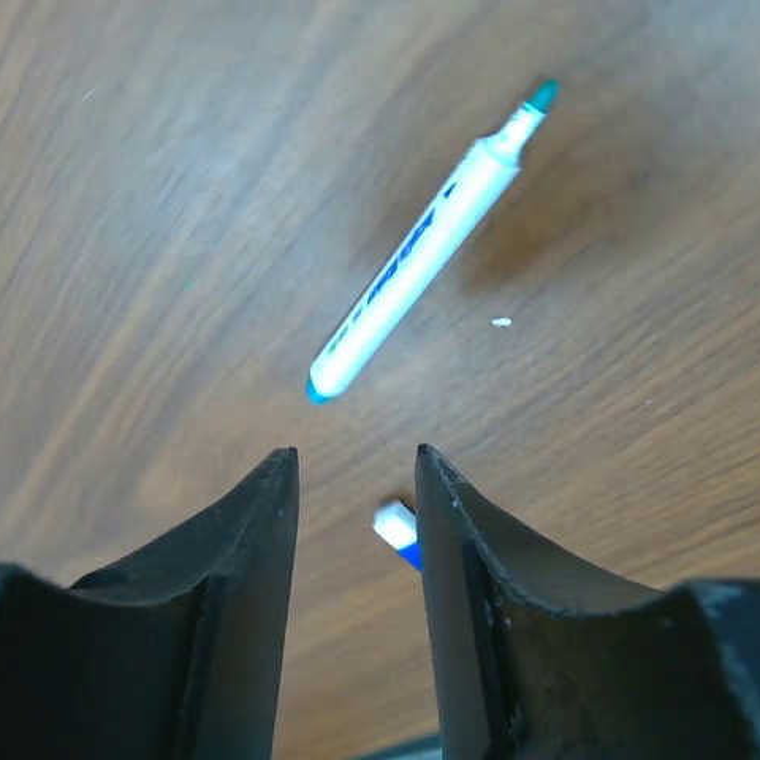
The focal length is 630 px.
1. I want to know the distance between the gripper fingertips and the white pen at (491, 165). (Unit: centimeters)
Around 8.0 centimeters to the white pen at (491, 165).
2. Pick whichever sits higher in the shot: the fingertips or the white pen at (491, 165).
The white pen at (491, 165) is higher in the shot.
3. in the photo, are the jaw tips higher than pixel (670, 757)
Yes.
